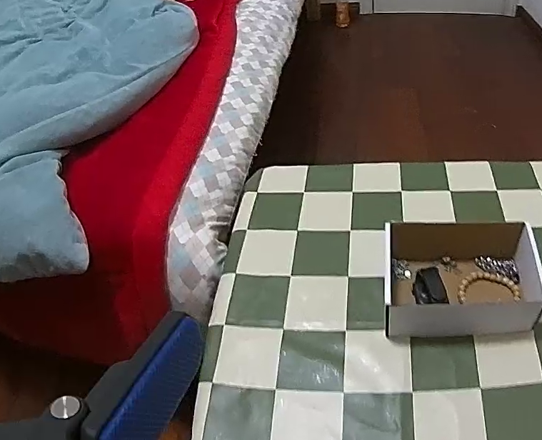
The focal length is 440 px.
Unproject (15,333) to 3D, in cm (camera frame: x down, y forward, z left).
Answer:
(25.5, 84.1, 58.7)

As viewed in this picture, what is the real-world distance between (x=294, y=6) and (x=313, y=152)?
0.519 meters

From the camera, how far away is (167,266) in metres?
0.632

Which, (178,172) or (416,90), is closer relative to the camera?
(178,172)

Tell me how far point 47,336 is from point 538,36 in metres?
2.458

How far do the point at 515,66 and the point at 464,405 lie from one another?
6.067 ft

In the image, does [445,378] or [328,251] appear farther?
[328,251]

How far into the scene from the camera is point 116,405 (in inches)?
3.27

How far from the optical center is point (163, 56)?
0.916m

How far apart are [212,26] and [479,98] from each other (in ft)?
3.646

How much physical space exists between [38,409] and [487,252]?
1.122m

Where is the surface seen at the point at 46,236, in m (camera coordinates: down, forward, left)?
(0.029, 0.585, 0.335)

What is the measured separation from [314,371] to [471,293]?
220 millimetres

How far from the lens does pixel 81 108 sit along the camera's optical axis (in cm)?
75.2

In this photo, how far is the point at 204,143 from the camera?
79.6 cm

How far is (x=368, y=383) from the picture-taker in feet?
1.507

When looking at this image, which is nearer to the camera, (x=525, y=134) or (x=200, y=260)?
(x=200, y=260)

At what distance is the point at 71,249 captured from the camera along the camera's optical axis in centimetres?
59.9

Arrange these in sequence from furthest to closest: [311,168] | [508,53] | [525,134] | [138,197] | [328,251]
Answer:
[508,53] → [525,134] → [311,168] → [138,197] → [328,251]

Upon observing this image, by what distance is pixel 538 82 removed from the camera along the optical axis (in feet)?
5.298

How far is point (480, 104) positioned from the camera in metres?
1.545

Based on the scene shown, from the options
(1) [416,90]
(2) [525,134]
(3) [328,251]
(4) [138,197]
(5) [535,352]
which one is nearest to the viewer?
(5) [535,352]

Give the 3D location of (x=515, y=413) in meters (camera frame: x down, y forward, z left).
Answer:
(0.220, 0.389, -0.251)
